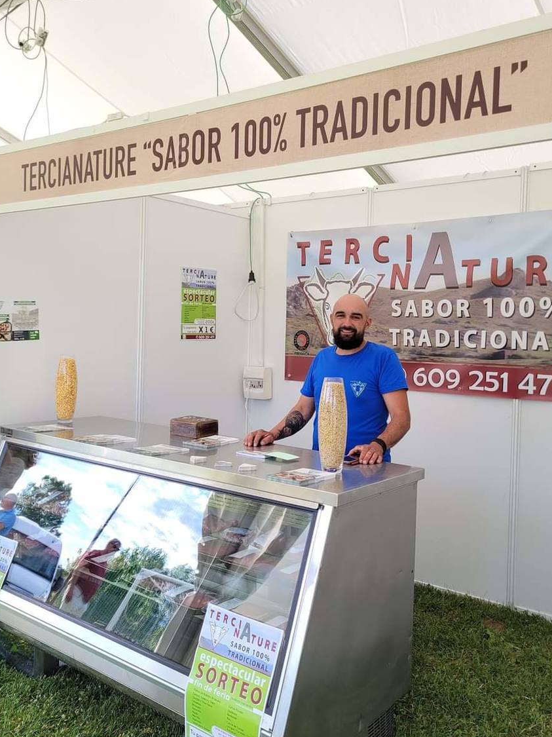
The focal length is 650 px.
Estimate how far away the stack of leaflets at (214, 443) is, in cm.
260.7
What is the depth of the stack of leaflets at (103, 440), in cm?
263.1
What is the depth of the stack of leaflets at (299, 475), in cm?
203.9
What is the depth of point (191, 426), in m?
2.742
